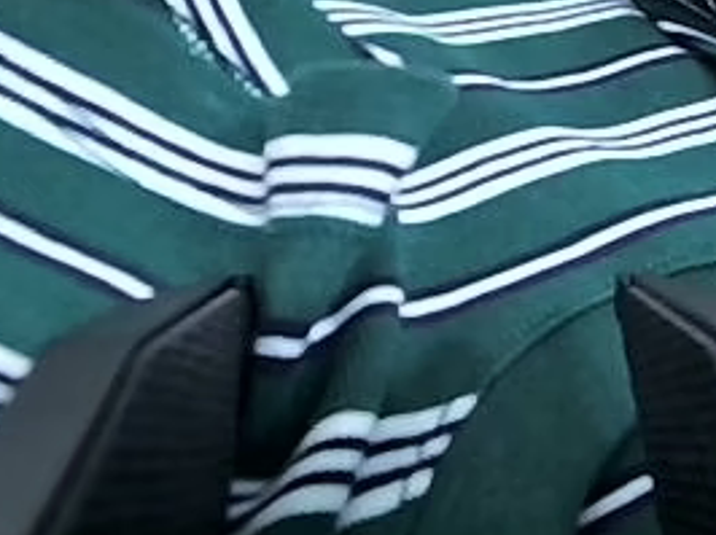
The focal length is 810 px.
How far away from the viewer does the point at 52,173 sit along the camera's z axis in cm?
10.6

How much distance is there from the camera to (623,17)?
19.1cm

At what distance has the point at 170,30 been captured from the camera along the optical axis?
0.12 m

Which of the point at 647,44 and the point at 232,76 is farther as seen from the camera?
the point at 647,44

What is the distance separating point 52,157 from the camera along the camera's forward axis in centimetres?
10.8

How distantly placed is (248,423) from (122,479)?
33mm

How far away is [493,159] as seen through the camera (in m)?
0.13

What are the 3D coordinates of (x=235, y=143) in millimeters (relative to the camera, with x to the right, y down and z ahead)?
(-17, -18, 115)

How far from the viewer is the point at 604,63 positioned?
0.18m

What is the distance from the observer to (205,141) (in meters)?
0.11

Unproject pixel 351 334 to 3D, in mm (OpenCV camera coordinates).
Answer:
(-1, 9, 106)

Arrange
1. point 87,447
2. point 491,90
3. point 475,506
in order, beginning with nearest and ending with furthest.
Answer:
point 87,447 → point 475,506 → point 491,90

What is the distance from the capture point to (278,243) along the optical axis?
0.11 meters

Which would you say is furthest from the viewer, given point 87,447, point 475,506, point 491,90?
point 491,90

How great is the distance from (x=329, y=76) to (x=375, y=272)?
1.30 inches

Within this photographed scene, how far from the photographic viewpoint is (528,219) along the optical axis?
0.13 metres

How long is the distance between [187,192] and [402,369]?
0.04 meters

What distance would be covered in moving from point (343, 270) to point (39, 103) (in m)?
0.05

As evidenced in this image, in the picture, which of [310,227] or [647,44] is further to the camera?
[647,44]

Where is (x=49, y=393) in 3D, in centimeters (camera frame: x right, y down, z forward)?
(-2.7, 1.1, 7.2)

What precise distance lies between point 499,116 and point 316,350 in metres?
0.06
